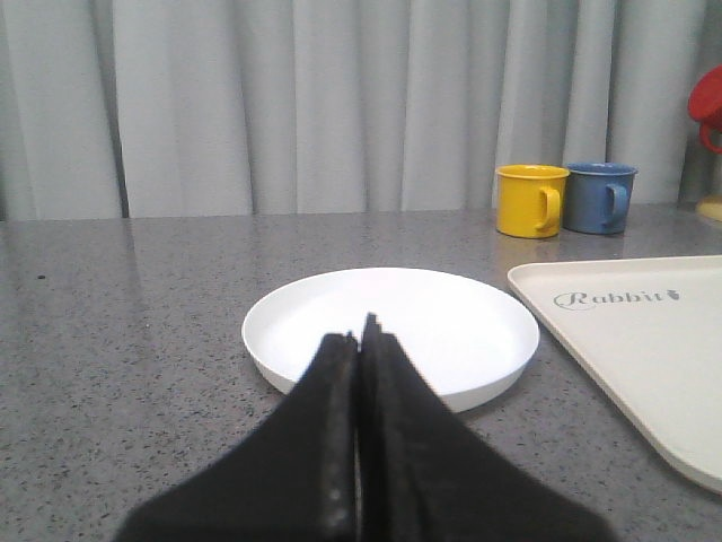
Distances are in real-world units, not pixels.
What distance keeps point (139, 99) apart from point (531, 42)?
0.468 meters

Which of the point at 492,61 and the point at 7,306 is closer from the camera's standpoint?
the point at 7,306

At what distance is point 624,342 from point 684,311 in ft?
0.255

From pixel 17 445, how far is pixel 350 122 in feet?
1.650

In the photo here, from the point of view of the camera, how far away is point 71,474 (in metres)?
0.251

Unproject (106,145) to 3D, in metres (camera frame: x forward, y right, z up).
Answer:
(0.673, -0.308, 0.122)

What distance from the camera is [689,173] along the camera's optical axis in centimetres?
74.3

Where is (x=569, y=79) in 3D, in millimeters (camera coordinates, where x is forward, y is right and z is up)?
(699, 260, 209)

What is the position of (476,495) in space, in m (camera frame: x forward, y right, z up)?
(0.063, 0.013, -0.028)

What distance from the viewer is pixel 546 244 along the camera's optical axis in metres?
0.577

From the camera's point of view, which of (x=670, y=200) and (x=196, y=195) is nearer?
(x=196, y=195)

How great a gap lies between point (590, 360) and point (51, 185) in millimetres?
638

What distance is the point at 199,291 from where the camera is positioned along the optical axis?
46.5 cm

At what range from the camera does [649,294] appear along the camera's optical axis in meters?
0.436

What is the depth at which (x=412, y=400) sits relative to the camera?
8.8 cm

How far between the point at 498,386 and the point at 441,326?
0.328 feet

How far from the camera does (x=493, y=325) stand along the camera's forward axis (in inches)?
14.91

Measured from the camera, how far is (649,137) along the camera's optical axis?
0.713m

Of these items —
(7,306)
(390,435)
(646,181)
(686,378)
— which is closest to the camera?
(390,435)

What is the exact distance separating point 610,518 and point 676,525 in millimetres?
24

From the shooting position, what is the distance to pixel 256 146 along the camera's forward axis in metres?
0.695

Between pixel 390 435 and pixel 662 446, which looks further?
pixel 662 446

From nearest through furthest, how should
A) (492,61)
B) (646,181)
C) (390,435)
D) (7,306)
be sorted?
(390,435)
(7,306)
(492,61)
(646,181)
